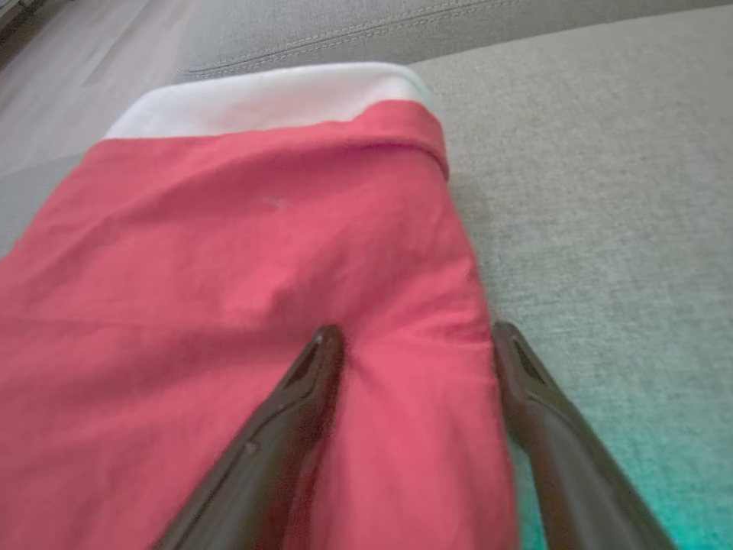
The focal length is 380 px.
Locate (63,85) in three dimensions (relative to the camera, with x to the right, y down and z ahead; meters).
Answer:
(-1.068, -0.668, 1.464)

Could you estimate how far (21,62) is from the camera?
5.949ft

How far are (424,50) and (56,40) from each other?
7.301 ft

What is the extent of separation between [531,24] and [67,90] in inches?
66.12

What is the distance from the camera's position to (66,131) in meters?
1.240

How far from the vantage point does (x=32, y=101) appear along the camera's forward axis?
1.490m

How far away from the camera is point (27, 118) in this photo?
1419 mm

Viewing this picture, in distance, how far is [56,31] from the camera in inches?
74.82

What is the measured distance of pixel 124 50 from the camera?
4.774 ft

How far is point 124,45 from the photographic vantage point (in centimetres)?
147.9

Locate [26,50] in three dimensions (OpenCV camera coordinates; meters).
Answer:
(-1.566, -1.037, 1.901)

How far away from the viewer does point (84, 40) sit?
167.6cm

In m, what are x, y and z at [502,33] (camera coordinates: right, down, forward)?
(0.108, -0.192, 0.301)

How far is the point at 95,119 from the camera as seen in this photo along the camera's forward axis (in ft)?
3.982
